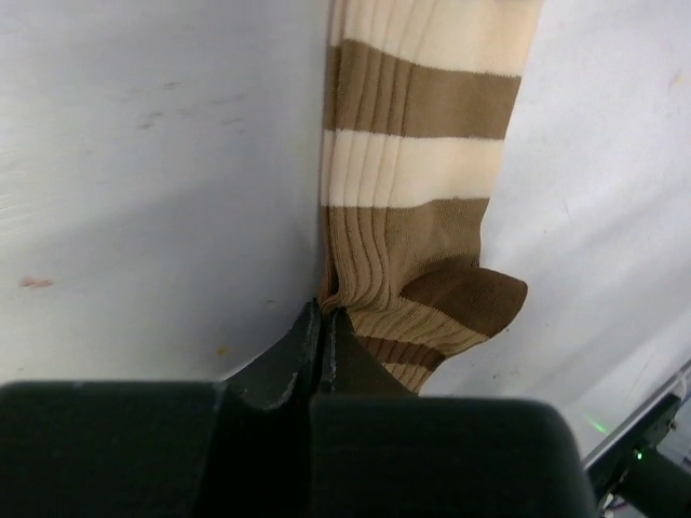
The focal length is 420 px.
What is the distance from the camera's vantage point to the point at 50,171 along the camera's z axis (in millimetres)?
95

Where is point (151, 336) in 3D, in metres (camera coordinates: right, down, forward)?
(-0.056, 0.022, 0.123)

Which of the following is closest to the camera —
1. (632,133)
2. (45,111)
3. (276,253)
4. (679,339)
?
(45,111)

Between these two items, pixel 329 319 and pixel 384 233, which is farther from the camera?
pixel 384 233

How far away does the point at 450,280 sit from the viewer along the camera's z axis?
16.7 cm

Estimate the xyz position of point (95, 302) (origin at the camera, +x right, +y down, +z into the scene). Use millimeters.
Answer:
(-66, 11, 111)

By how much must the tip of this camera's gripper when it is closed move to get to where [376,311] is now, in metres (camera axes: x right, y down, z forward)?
(0.018, 0.001, 0.006)

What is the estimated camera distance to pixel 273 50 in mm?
110

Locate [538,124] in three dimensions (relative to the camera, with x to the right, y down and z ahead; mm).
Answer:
(82, -58, 178)

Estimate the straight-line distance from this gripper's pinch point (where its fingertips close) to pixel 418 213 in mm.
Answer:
48

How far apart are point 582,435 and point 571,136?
0.969 ft

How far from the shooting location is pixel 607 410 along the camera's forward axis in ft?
1.249

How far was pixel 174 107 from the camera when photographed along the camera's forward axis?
0.103 meters

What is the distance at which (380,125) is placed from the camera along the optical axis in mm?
132

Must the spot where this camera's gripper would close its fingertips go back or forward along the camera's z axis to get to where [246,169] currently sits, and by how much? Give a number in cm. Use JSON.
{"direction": "back", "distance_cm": 3.0}

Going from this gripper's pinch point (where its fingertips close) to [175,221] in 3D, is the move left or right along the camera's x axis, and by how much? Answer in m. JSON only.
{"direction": "left", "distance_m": 0.040}

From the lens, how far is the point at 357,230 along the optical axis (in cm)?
14.1

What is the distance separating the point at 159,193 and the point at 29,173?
0.027m

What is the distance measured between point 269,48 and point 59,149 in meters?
0.056

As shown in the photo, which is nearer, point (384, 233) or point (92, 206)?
point (92, 206)

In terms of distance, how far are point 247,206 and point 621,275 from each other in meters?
0.269

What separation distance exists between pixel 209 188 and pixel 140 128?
2.2 centimetres

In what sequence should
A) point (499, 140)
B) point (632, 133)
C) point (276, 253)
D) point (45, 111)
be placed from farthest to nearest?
point (632, 133)
point (499, 140)
point (276, 253)
point (45, 111)

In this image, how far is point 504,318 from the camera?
0.569 ft

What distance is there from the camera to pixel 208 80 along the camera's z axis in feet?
0.344

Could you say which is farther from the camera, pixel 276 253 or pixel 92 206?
pixel 276 253

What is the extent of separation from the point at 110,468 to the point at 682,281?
0.445m
